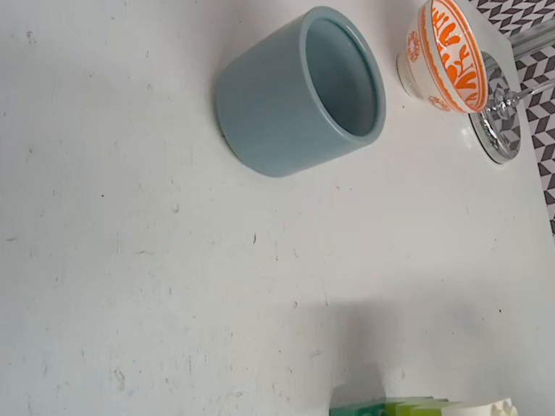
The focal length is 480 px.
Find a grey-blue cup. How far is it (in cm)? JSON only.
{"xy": [301, 96], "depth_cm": 24.9}
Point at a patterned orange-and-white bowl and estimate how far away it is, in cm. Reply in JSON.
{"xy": [437, 63], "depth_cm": 43.8}
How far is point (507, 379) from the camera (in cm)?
51.4
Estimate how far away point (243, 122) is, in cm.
27.5
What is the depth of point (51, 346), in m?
0.193
